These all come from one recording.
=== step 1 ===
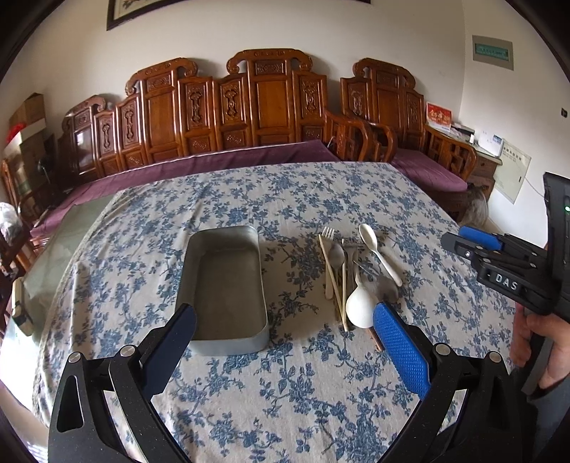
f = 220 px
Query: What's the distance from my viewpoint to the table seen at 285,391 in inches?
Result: 8.9
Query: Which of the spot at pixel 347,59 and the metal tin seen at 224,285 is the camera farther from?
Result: spot at pixel 347,59
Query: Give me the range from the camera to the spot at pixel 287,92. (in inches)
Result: 43.7
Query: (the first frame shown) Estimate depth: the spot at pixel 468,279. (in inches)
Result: 13.3
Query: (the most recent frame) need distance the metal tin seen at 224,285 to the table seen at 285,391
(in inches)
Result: 7.7
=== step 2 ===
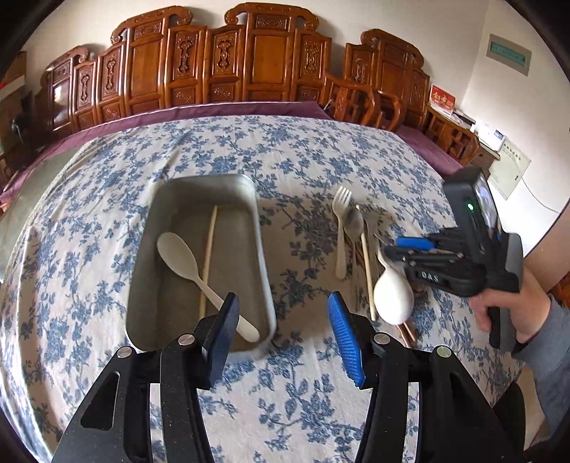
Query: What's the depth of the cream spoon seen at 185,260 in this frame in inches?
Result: 8.6
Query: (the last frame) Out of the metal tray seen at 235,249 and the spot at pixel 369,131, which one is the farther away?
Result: spot at pixel 369,131
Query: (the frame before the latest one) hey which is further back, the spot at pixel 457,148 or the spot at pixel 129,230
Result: spot at pixel 457,148
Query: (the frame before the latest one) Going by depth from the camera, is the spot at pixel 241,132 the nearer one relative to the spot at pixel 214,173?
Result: No
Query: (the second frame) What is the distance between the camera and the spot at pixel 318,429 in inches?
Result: 5.5
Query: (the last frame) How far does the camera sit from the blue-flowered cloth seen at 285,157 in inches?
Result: 16.1
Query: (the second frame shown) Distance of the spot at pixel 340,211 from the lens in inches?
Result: 12.2
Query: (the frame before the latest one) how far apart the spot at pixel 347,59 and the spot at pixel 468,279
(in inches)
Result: 58.0
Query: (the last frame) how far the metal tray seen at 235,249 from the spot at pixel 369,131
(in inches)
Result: 24.3
